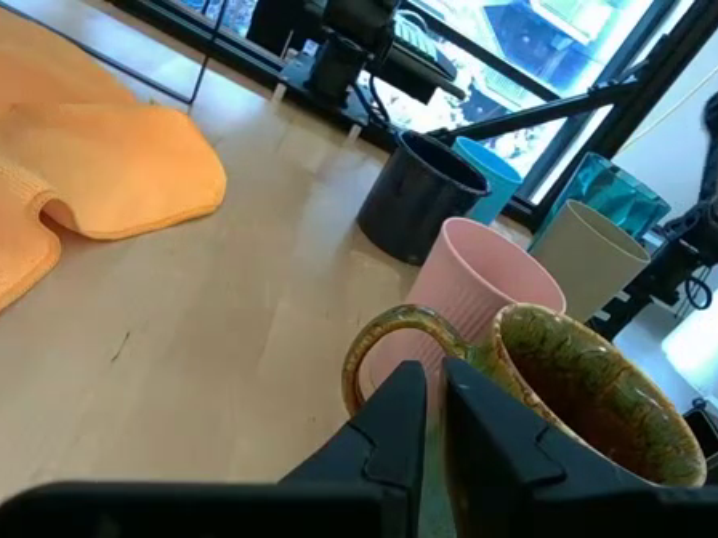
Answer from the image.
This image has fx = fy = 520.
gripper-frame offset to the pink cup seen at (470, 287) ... Right by 32 millimeters; down by 30 millimeters; forward by 146 millimeters
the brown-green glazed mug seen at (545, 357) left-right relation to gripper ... Right
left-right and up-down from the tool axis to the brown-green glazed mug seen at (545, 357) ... Right by 69 millimeters; down by 63 millimeters
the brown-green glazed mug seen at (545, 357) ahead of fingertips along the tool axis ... 135 millimeters
